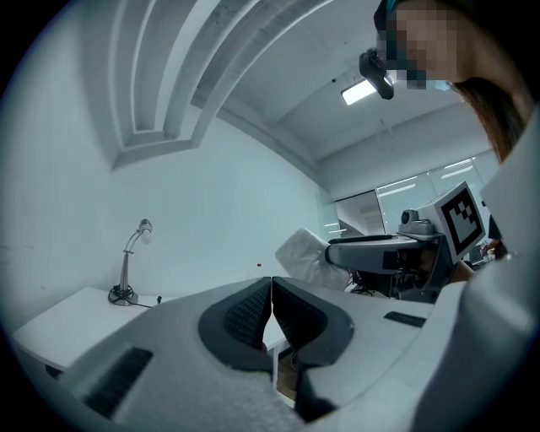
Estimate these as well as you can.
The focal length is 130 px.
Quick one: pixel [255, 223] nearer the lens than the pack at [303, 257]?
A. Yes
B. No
B.
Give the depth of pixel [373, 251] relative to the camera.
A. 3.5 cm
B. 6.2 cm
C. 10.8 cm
C.
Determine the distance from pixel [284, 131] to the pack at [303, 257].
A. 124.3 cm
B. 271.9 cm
B.
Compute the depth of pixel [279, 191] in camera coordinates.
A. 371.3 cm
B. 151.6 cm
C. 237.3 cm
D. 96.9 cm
B.
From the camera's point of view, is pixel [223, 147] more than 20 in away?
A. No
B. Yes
B.
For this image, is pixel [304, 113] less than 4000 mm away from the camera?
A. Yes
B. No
A.
